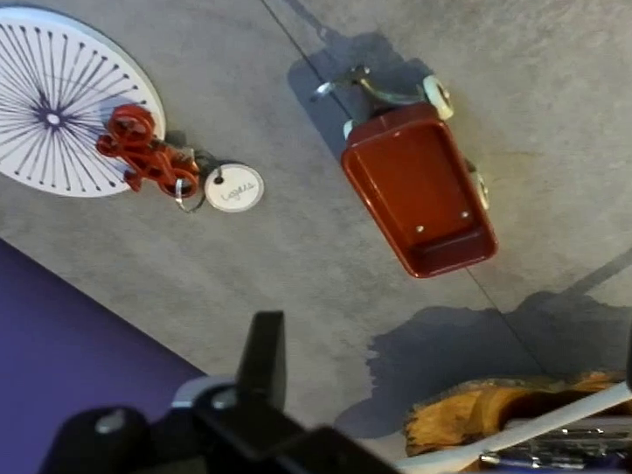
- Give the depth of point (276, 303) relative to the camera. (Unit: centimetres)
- Estimated at 42.5 centimetres.
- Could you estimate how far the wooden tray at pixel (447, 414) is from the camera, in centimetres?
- It's 43.8 centimetres away.
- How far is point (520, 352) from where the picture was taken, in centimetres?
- Its depth is about 45.5 centimetres.
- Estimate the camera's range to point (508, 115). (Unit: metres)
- It's 0.313 metres away.
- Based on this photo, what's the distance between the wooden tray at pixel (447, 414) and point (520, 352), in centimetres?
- I get 7.1 centimetres.
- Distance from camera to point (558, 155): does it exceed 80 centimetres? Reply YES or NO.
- NO
